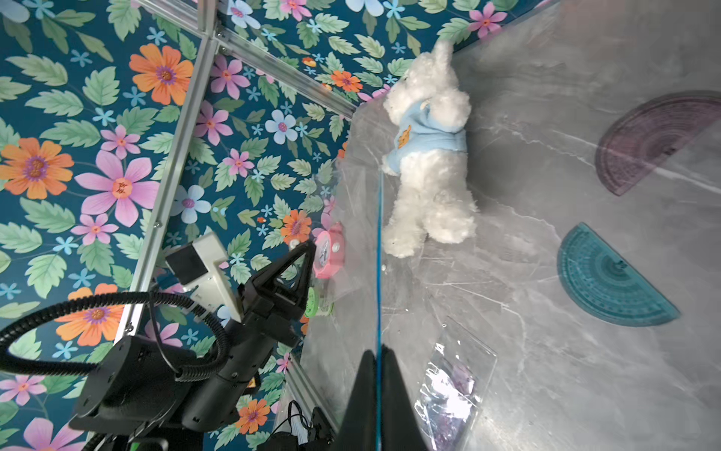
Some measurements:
- Tell me the distance from the viewpoint to the surface at (518, 408). Answer in a sentence.
- The camera's distance to the surface at (518, 408) comes out to 27.9 cm.
- Which has the larger depth value, the surface at (455, 233) or the surface at (462, 385)? Answer in a sentence.
- Comparing the surface at (462, 385) and the surface at (455, 233), the more distant object is the surface at (462, 385).
- Give me the depth of the surface at (533, 190). Answer in a sentence.
- The estimated depth of the surface at (533, 190) from the camera is 31.4 cm.
